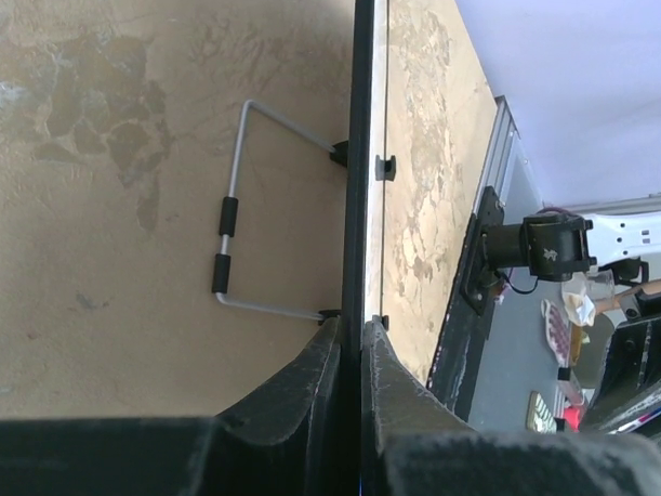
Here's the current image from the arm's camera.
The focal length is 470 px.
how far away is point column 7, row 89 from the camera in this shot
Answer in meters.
0.240
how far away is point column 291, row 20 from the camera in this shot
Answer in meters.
0.398
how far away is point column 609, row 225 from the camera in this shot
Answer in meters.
0.543
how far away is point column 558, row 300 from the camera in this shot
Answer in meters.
0.958
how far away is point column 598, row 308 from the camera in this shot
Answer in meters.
1.012
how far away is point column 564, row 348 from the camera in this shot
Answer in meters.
0.963
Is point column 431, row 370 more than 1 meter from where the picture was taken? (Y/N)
N
